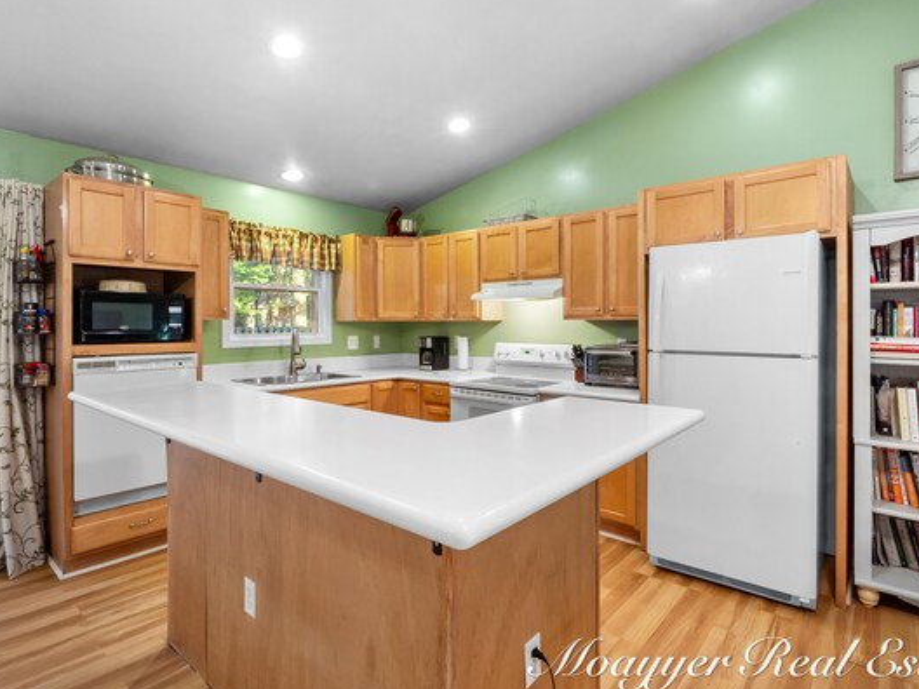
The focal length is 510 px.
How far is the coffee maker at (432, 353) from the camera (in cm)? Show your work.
Edge pixels: (434, 335), (434, 370)
Actual size: about 31.6 cm
Apparent size = 370 - 335 = 35 px
Distance from the camera = focal length * actual size / apparent size = 510 * 31.6 / 35 = 460.5 cm
